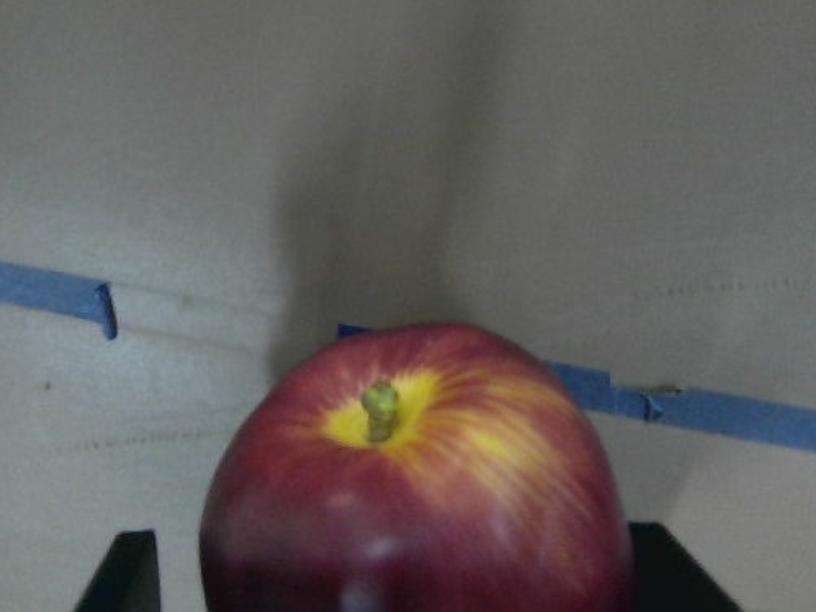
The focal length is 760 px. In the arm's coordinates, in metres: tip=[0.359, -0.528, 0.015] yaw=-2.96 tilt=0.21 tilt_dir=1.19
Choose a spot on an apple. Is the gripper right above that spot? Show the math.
Apple: pixel (414, 499)
Going straight down, the gripper lands at: (388, 500)
Error right in the image ~ 0.007 m
Error up in the image ~ 0.035 m
Image right, in the arm's axes = (cos(yaw), sin(yaw)) = (cos(-2.96), sin(-2.96)) = (-0.984, -0.181)
Image up, in the arm's axes = (-sin(yaw), cos(yaw)) = (0.181, -0.984)
Move = error right * image right + error up * image up = 0.007 * (-0.984, -0.181) + 0.035 * (0.181, -0.984) = (-0.001, -0.036) m
Goal = tip + move = (0.359, -0.528) + (-0.001, -0.036) = (0.358, -0.564) m
Distance to move = sqrt((-0.001)**2 + (-0.036)**2) = 0.036 m
Lined up (within 0.02 m)? 0.036 >= 0.02, so no
